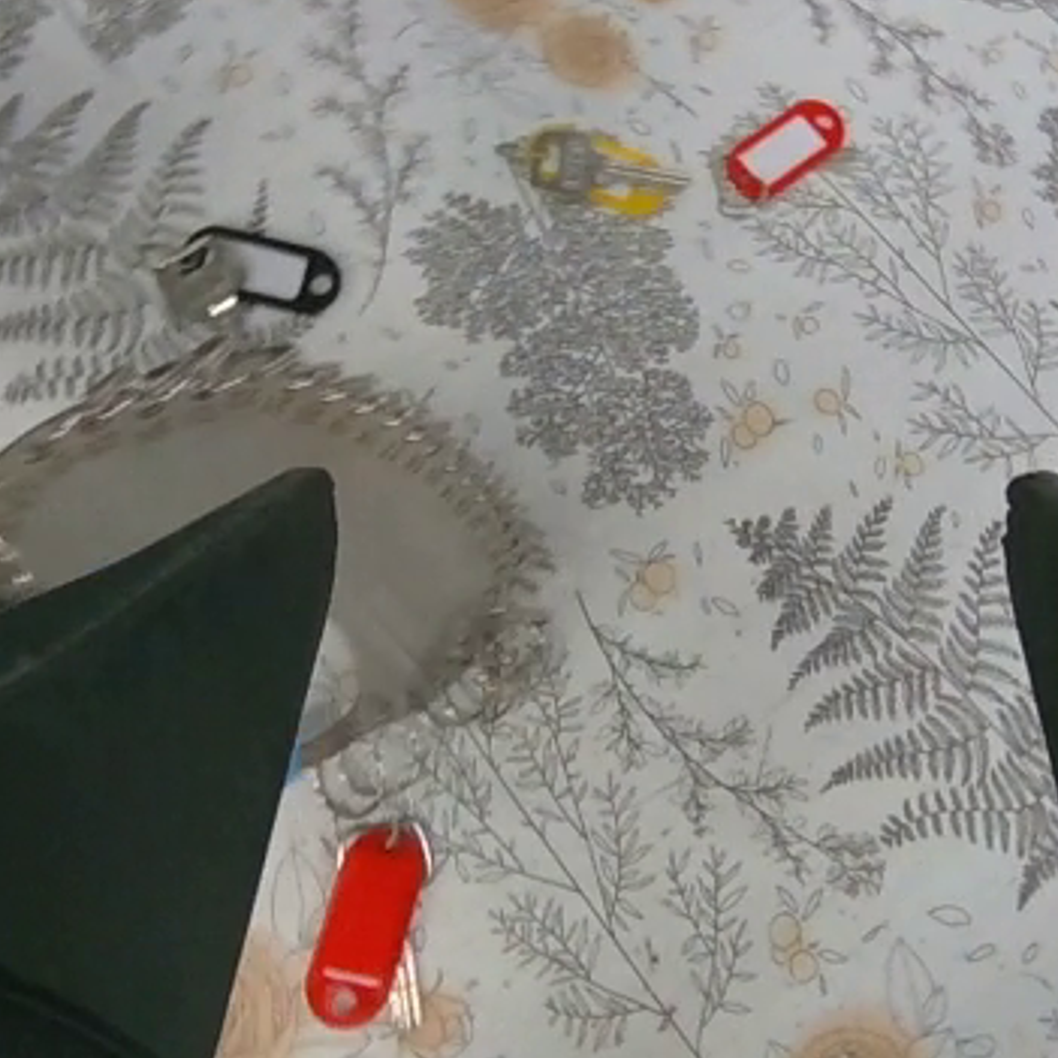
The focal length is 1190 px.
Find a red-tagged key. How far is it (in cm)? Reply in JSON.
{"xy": [384, 866], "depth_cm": 31.2}
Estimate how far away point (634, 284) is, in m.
0.38
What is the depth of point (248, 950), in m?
0.31
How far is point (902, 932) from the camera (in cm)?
33.6
